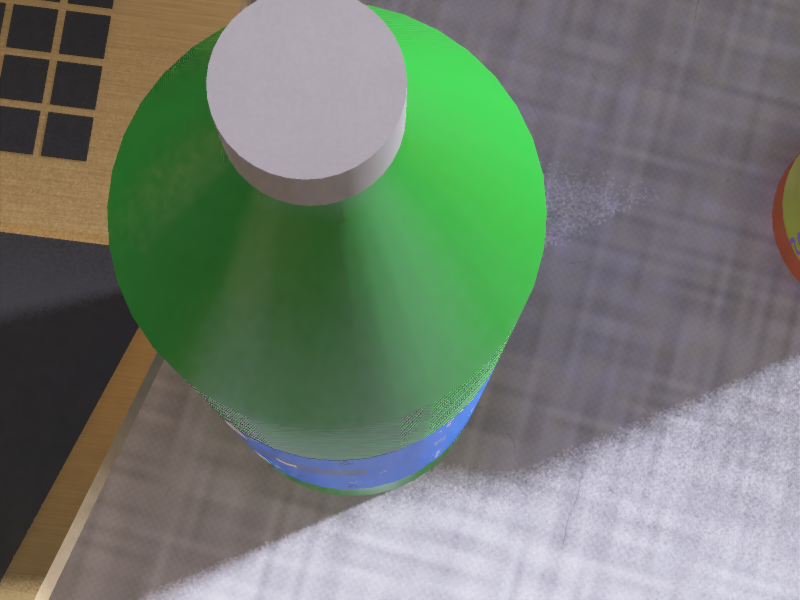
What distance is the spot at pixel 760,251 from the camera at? ~54.1 cm
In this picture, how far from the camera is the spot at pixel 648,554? ~52.1 cm
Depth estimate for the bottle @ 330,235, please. ~25.1 cm
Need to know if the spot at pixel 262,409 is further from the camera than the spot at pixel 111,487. No
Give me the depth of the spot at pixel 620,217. ~54.3 cm
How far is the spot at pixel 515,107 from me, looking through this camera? ~30.7 cm
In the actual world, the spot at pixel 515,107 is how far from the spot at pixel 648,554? ~25.7 cm
